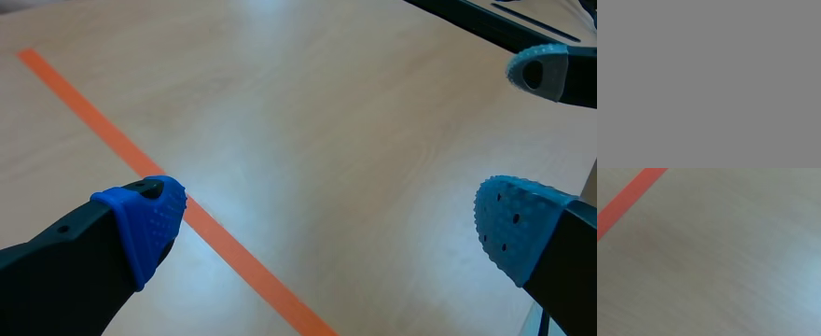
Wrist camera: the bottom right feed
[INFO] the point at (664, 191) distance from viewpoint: 35.5 cm
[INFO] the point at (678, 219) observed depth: 34.2 cm
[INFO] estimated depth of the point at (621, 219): 34.5 cm
